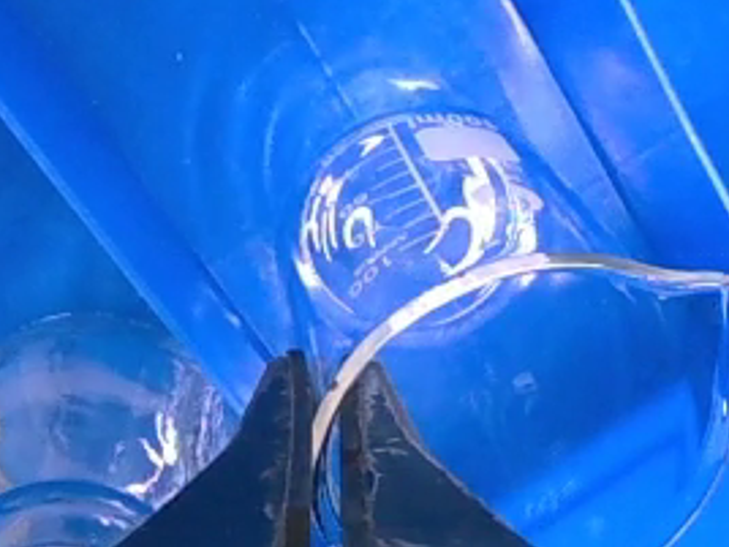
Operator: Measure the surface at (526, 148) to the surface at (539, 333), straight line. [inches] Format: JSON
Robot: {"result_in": 1.7}
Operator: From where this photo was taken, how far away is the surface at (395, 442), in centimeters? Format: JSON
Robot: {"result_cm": 11.0}
